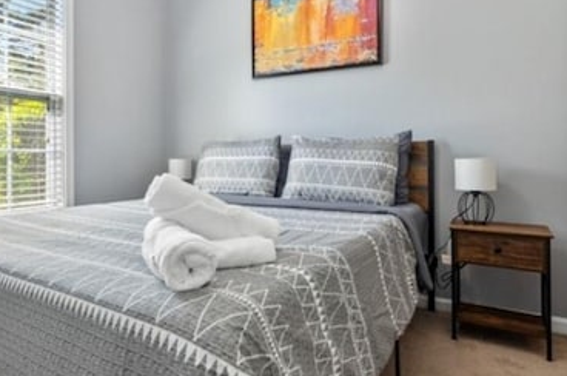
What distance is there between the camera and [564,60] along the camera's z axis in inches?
91.7

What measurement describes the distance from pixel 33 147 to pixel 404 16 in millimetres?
2541

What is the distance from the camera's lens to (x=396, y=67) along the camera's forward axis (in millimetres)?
2686

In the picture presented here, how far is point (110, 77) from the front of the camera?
9.76 ft

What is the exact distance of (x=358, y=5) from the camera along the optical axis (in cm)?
270

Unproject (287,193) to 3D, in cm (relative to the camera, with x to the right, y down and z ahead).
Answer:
(1, 2, 251)

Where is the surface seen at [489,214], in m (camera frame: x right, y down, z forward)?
(1.15, 0.14, 2.56)

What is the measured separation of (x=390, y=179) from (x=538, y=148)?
2.67 feet

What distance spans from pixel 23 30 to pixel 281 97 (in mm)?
1795

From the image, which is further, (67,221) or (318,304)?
(67,221)

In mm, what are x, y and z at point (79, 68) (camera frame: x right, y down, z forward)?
(-1474, -858, 2712)

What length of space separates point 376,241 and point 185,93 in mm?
2394

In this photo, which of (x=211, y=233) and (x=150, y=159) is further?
(x=150, y=159)

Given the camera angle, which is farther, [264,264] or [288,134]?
[288,134]

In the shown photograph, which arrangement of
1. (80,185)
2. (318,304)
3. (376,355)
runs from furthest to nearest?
(80,185), (376,355), (318,304)

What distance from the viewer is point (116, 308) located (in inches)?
33.1

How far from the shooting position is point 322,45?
283cm

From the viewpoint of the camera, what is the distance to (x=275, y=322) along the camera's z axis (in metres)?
0.88

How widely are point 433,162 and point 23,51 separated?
265 cm

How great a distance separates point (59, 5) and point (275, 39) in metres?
1.53

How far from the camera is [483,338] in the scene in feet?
7.76

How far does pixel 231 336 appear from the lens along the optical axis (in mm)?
767

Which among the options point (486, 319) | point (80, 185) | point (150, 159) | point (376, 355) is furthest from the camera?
point (150, 159)
